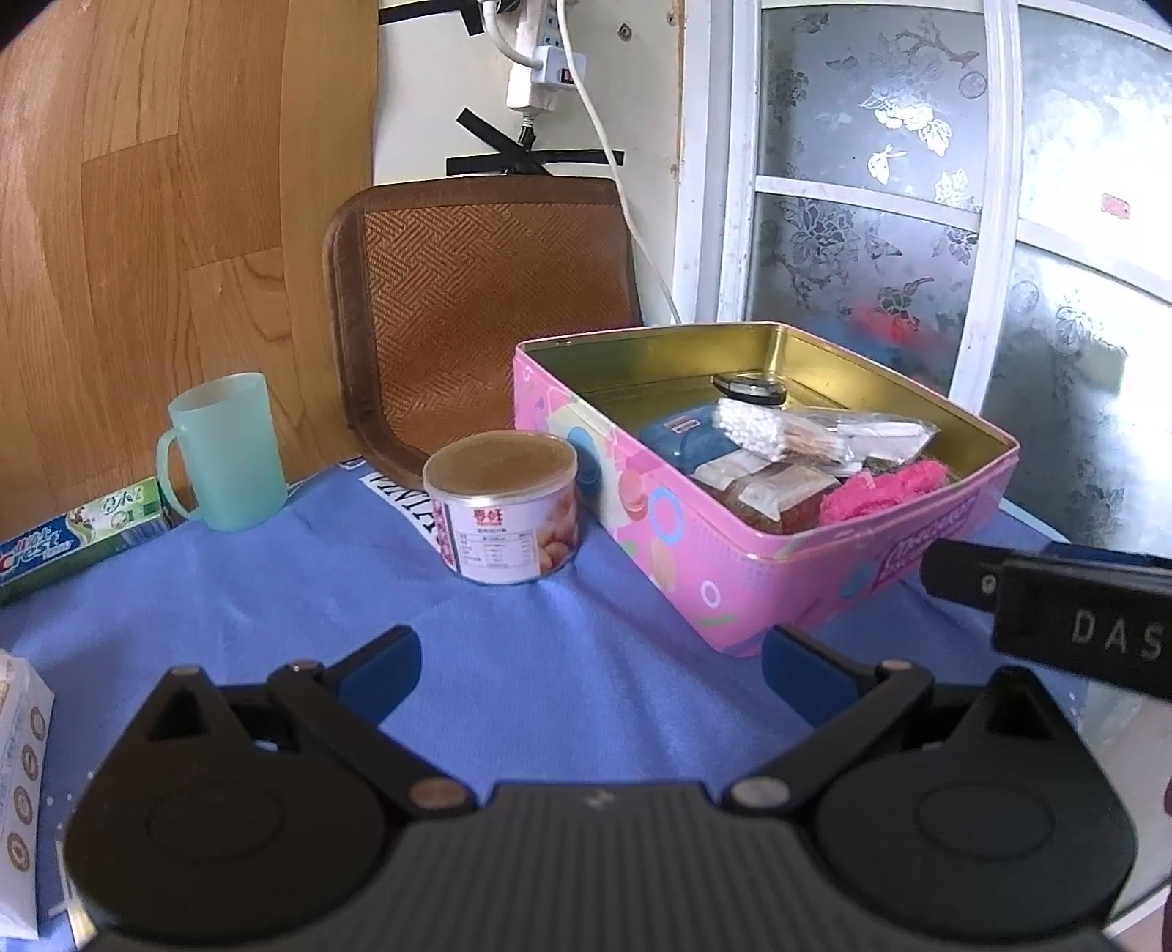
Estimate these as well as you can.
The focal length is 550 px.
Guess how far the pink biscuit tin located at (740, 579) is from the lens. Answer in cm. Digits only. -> 23.0
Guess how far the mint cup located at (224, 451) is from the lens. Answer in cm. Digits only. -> 31.7
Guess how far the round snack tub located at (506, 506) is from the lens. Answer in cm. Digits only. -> 26.8
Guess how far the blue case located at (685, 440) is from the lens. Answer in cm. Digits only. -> 36.3
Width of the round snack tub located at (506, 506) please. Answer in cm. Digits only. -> 7.7
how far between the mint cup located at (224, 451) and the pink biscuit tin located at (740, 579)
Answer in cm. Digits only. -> 34.3
